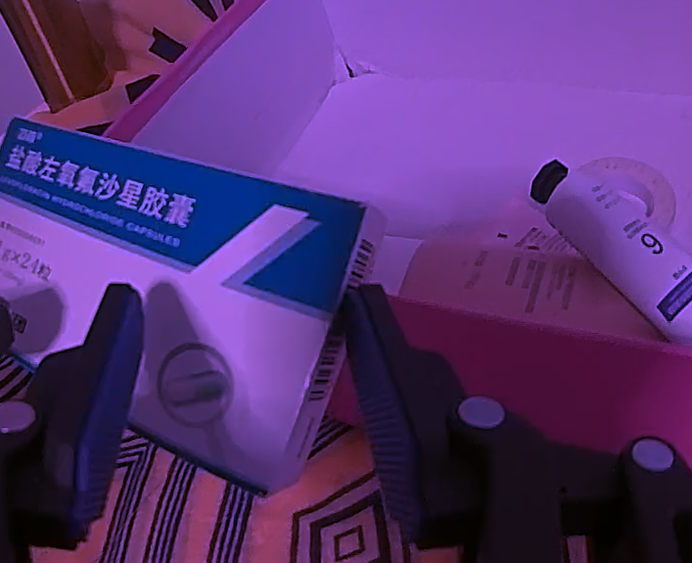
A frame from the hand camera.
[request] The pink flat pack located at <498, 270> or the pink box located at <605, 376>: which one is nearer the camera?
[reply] pink box
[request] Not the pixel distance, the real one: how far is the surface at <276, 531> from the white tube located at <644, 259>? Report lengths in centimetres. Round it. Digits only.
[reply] 16
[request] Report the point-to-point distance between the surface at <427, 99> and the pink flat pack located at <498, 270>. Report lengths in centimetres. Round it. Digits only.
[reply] 20
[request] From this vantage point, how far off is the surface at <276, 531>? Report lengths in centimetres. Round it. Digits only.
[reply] 22
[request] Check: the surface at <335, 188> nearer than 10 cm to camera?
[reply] No
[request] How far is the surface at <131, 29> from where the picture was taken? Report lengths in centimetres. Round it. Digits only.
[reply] 52
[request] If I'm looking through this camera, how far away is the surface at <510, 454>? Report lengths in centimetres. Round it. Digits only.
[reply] 8
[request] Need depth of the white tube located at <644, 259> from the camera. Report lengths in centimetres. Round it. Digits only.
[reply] 18
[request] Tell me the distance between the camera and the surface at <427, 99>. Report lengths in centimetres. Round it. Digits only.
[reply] 37
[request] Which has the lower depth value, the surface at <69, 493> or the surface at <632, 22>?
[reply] surface at <69, 493>
